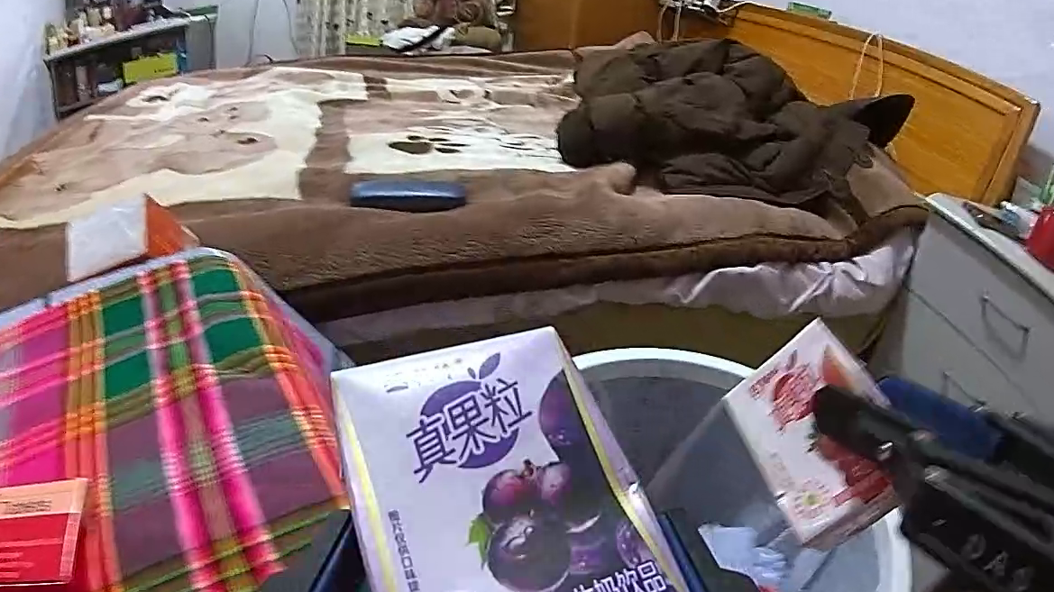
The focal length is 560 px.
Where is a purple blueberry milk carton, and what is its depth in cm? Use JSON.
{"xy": [521, 567], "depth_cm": 8.8}
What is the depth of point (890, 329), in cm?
76.4
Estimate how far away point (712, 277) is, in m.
0.656
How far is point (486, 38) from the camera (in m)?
2.111
